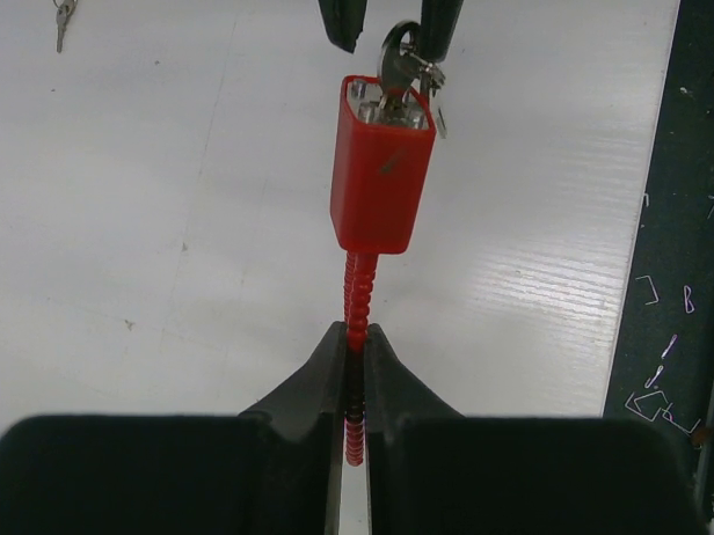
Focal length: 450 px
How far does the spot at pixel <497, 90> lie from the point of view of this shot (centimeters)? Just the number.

22.3

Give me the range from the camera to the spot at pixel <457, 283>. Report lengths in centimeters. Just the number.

21.8

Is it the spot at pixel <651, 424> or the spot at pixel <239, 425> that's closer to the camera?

spot at pixel <239, 425>

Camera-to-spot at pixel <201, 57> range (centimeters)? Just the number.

28.9

